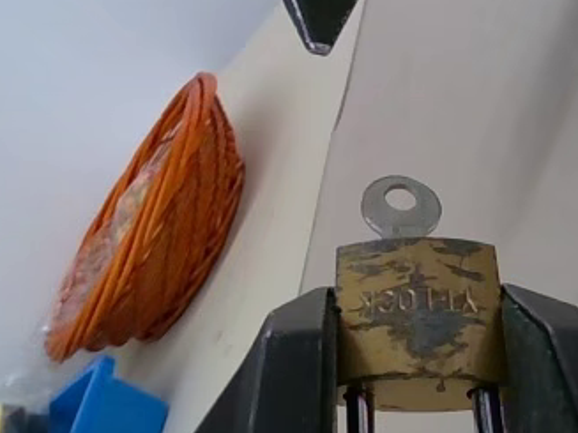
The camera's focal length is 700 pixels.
Find the true width of the tiny brass padlock at (419, 299).
Answer: My estimate is 0.8 inches.
At what distance from the camera does the tiny brass padlock at (419, 299) appear?
Answer: 3.5 inches or so.
